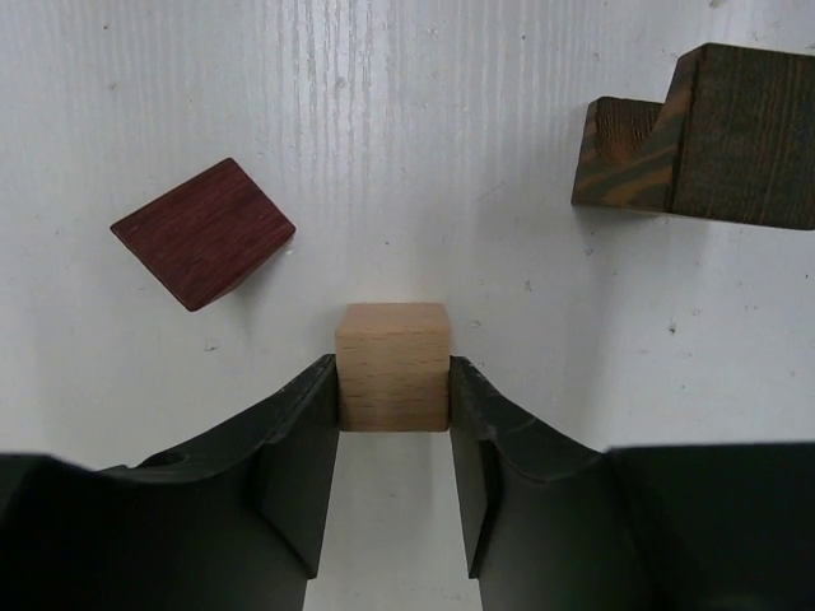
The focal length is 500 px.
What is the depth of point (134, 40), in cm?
13.8
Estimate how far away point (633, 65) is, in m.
0.139
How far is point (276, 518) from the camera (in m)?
0.079
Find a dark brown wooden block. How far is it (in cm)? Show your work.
Position in the image: (210, 229)
Endpoints: (169, 191), (246, 276)
Size in the image = √((246 − 169)² + (276 − 191)²) = 115 px
Physical size ≈ 3.0 cm
Distance = focal length × physical size / size in the image = 500 × 3.0 / 115 = 13.0 cm
